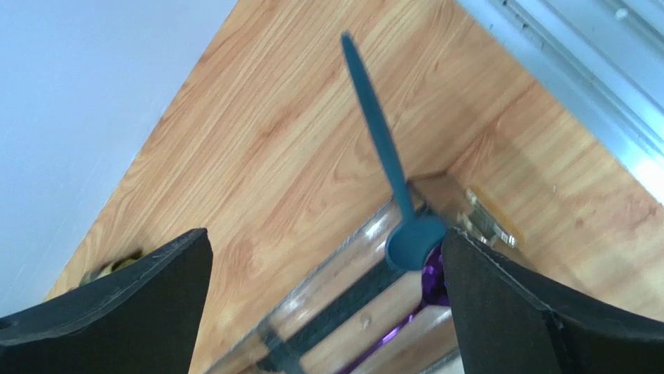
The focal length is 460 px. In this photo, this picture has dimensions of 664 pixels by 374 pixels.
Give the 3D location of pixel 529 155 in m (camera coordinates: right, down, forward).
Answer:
(0.111, -0.018, 0.256)

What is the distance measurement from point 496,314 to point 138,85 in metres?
0.325

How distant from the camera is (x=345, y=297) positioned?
32.3 cm

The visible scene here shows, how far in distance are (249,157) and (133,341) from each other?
0.267m

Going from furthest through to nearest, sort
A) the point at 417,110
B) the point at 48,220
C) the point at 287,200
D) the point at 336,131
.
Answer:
the point at 48,220, the point at 287,200, the point at 336,131, the point at 417,110

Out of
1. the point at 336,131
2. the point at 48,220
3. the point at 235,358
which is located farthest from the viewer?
the point at 48,220

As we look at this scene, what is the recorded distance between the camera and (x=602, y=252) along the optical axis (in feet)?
0.797

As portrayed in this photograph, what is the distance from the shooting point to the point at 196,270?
134 mm

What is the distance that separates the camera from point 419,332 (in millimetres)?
299

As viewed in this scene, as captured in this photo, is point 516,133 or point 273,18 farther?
point 273,18

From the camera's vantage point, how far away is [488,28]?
261 mm

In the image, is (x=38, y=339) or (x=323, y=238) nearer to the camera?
(x=38, y=339)

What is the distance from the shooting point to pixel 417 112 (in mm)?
284

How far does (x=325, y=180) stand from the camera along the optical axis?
1.055 feet

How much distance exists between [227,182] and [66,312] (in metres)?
0.286

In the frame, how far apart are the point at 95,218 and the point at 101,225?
10 mm

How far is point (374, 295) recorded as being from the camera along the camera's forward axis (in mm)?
311

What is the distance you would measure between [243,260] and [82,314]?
0.288 metres

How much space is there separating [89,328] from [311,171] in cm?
25.4

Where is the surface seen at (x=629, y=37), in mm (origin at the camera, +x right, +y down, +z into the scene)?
(175, -88, 268)

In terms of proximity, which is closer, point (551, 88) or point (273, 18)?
point (551, 88)

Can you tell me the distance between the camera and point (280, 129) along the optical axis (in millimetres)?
335

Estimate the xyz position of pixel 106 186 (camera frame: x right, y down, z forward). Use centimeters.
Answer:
(-21.3, -0.1, 42.5)
